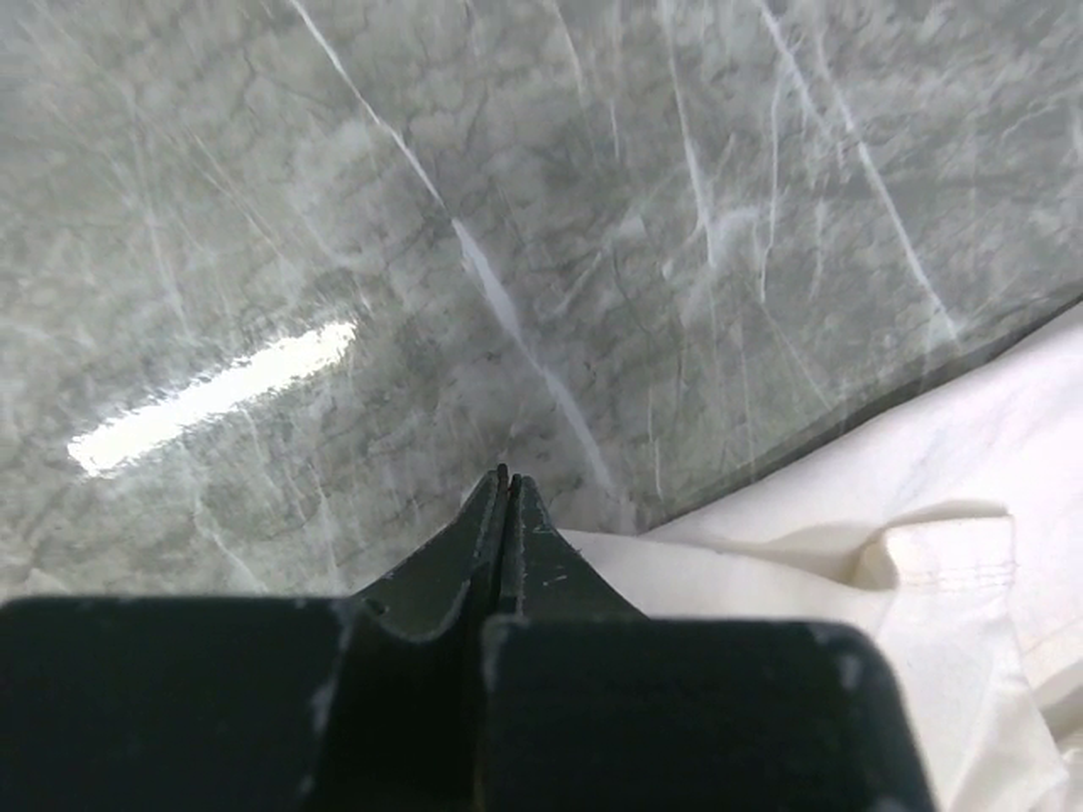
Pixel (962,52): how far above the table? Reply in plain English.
Relative to the table, the height of pixel (962,52) is 0.0 cm.
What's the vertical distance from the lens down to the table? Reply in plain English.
The camera is 16.8 cm above the table.
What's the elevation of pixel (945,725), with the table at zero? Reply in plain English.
Pixel (945,725) is 1.6 cm above the table.
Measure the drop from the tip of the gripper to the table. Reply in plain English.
To bring its tips level with the table, the hand must descend 2.5 cm.
